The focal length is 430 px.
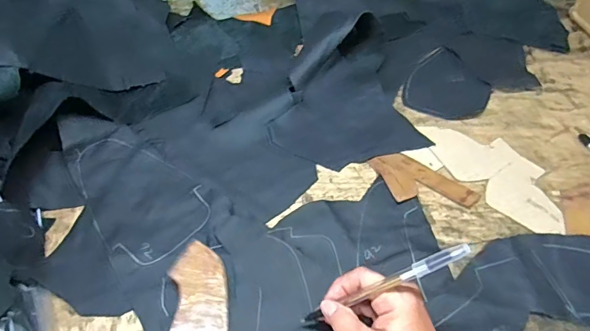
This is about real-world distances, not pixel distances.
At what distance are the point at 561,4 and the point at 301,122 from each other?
1.512 ft

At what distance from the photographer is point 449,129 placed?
530 millimetres

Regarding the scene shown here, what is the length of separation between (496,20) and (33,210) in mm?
646

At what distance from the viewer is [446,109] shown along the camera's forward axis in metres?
0.554

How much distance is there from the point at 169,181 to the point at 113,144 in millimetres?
86

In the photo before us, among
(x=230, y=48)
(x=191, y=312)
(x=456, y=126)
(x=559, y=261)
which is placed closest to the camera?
(x=191, y=312)

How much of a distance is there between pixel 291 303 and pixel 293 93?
0.870 feet

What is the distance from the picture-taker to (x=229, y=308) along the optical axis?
386mm

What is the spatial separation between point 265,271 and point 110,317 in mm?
147

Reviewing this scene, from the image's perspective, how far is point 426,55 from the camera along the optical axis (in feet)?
1.972

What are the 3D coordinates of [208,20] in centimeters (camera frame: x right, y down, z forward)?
(-13.1, -22.0, 65.7)

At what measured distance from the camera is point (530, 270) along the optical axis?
1.369 ft

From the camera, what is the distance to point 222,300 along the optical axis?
0.389 m

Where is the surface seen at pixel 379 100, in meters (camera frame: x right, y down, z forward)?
(0.105, -0.082, 0.551)

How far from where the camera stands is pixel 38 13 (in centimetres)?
51.8

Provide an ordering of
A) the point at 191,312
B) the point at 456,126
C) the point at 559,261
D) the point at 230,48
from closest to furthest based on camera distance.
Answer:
1. the point at 191,312
2. the point at 559,261
3. the point at 456,126
4. the point at 230,48

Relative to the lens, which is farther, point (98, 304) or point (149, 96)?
point (149, 96)

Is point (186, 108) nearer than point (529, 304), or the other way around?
point (529, 304)

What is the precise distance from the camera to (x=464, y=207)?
18.16 inches

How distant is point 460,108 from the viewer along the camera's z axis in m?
0.553

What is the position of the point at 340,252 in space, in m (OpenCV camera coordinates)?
(0.045, 0.086, 0.427)

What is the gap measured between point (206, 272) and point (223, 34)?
1.236 ft

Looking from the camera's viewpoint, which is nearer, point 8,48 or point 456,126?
point 8,48
